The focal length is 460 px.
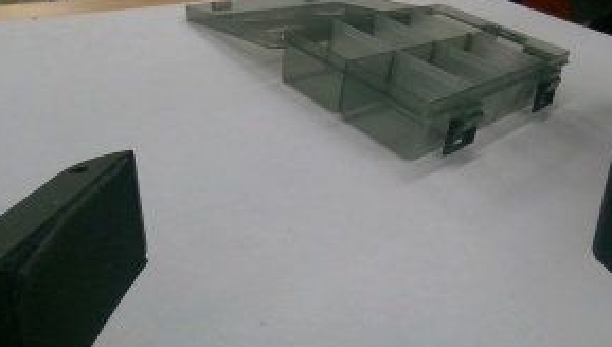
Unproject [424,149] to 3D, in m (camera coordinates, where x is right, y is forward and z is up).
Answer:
(0.072, 0.275, 0.015)

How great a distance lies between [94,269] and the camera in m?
0.076

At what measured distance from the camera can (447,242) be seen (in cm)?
22.2

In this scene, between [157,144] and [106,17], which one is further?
[106,17]

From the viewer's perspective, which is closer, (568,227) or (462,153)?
(568,227)

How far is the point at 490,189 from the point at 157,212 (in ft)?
0.595

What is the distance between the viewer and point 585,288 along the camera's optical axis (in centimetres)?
20.7

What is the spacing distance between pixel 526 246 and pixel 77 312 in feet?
0.695

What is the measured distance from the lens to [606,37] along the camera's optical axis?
1.843 feet

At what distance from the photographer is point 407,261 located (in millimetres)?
208

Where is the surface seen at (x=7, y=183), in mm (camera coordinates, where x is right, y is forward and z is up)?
(-139, 217, -4)

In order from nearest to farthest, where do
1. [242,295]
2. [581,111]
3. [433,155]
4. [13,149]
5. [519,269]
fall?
[242,295] → [519,269] → [13,149] → [433,155] → [581,111]

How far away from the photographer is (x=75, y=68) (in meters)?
0.318

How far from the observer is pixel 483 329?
18.2 centimetres

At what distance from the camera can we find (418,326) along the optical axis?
18.0 centimetres

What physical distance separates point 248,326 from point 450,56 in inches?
9.90

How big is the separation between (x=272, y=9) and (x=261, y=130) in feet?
0.780
